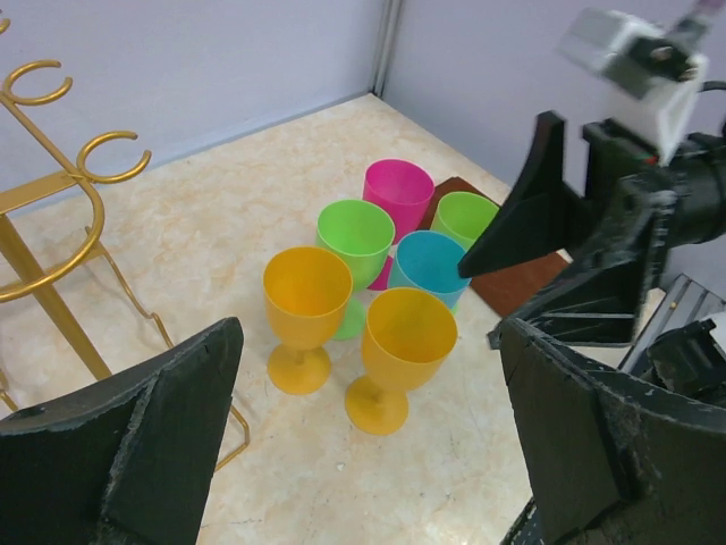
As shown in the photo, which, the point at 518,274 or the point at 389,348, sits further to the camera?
the point at 518,274

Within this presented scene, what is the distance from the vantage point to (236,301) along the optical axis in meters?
0.572

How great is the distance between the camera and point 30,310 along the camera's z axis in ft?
1.685

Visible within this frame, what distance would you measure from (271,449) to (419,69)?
2.619 ft

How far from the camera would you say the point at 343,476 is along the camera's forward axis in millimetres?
458

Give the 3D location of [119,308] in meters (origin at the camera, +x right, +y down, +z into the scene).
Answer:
(-0.304, 0.043, 0.536)

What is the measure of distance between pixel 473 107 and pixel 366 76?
26.5 centimetres

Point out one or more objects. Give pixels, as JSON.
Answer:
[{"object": "pale green glass", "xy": [467, 216]}, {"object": "teal glass", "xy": [429, 261]}]

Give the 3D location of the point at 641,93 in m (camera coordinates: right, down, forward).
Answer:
(0.125, -0.082, 0.201)

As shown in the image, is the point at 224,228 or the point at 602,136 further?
the point at 224,228

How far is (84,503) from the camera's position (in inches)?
2.73

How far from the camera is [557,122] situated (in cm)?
26.6

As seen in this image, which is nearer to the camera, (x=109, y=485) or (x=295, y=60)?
(x=109, y=485)

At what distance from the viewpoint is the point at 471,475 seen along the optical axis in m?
0.482

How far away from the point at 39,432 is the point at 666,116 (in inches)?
9.99

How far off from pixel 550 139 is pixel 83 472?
278 mm

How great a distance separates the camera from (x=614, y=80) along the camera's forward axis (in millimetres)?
200

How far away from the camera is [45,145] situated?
0.220 metres
